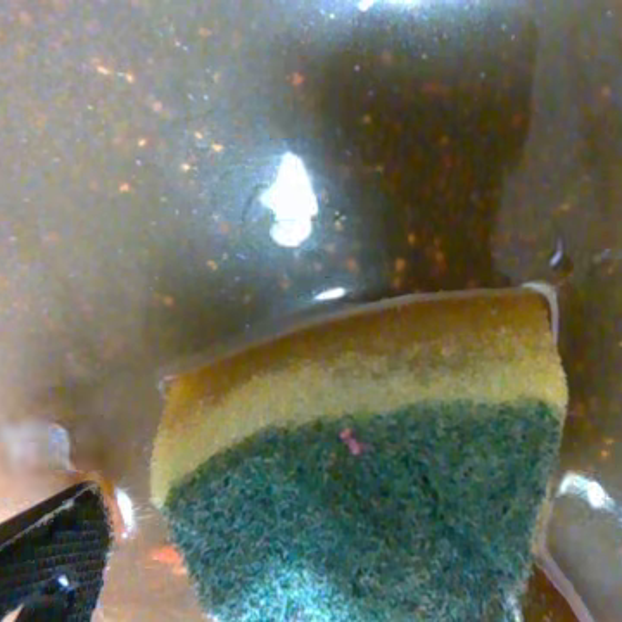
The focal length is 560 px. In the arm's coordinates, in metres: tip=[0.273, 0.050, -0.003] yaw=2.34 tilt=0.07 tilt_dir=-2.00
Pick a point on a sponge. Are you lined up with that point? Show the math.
Sponge: at (365, 451)
Going straight down, the gripper lands at: (374, 514)
Offset right in the image ≈ 0.000 m
Offset up in the image ≈ 0.024 m
Image right, in the arm's axes = (cos(yaw), sin(yaw)) = (cos(2.34), sin(2.34)) = (-0.696, 0.718)
Image up, in the arm's axes = (-sin(yaw), cos(yaw)) = (-0.718, -0.696)
Move = offset right × image right + offset up × image up = 0.000 × (-0.696, 0.718) + 0.024 × (-0.718, -0.696) = (-0.017, -0.017) m
Goal = tip + move = (0.273, 0.050) + (-0.017, -0.017) = (0.256, 0.033) m
Distance to move = √((-0.017)² + (-0.017)²) = 0.024 m
Lined up (within 0.02 m)? 0.024 ≥ 0.02, so no
